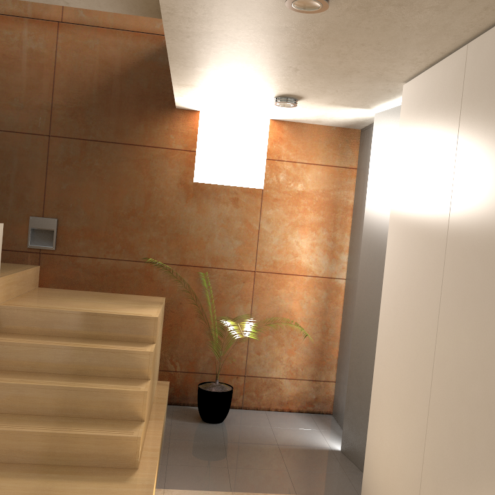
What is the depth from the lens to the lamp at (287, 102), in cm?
409.7
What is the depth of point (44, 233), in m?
4.720
